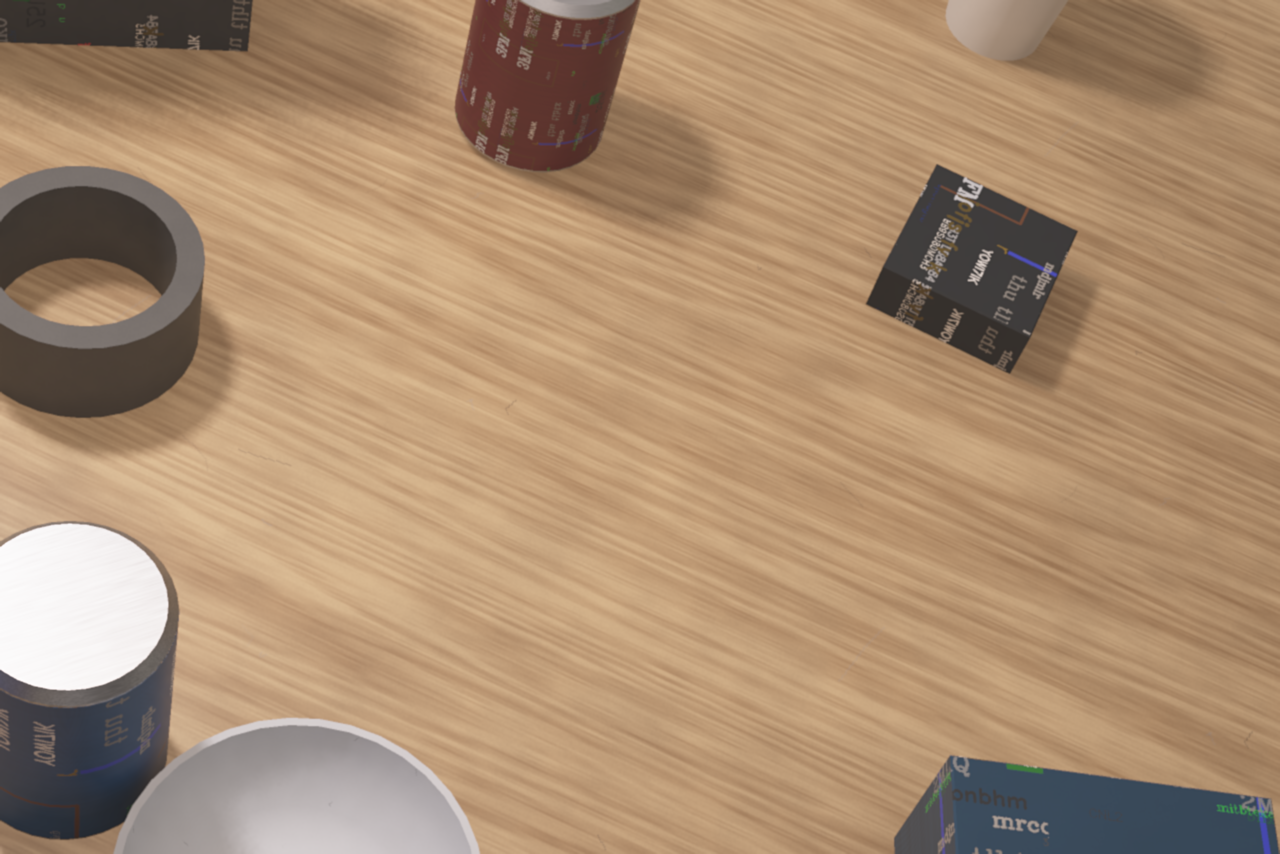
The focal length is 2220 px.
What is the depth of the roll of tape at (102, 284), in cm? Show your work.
True span ≈ 10.8 cm
Edge pixels: (102, 168), (102, 416)
Span in the image = 416 − 168 = 248 px
Depth = focal length × true span ÷ span in the image = 2220 × 10.8 ÷ 248 = 96.7 cm
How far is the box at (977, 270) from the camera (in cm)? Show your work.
True span ≈ 7.6 cm
Edge pixels: (900, 233), (1045, 303)
Span in the image = √((1045 − 900)² + (303 − 233)²) = 161 px
Depth = focal length × true span ÷ span in the image = 2220 × 7.6 ÷ 161 = 104.8 cm
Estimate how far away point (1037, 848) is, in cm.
82.5
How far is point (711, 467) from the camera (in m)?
0.991
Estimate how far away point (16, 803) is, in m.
0.802
